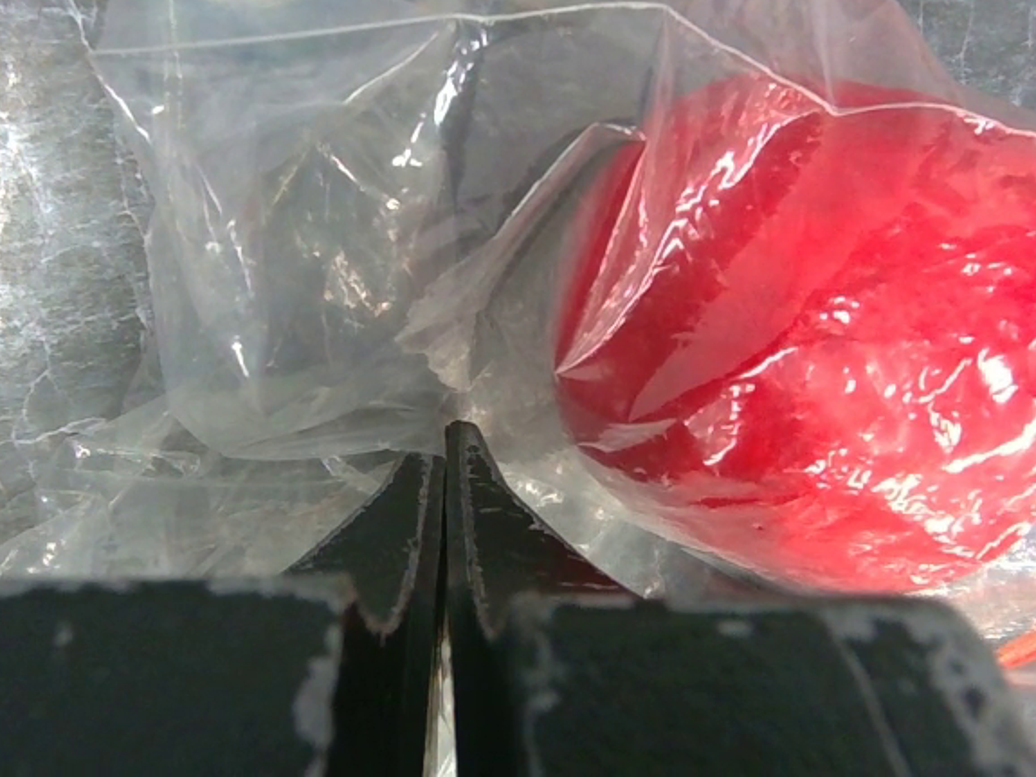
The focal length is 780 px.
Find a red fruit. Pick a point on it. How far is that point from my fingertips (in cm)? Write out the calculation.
Where the fingertips would meet: at (446, 444), depth: about 14.9 cm
Red fruit: at (845, 300), depth: about 11.2 cm
Ahead = object depth - fingertip depth = 11.2 - 14.9 = -3.7 cm
Right of the fingertips: about 5.8 cm
Down from the fingertips: about -2.5 cm
Total distance = sqrt(ahead^2 + right^2 + down^2) = sqrt((-3.7)^2 + 5.8^2 + (-2.5)^2) = 7.3 cm
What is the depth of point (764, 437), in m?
0.11
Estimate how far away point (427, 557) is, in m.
0.09
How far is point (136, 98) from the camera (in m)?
0.12
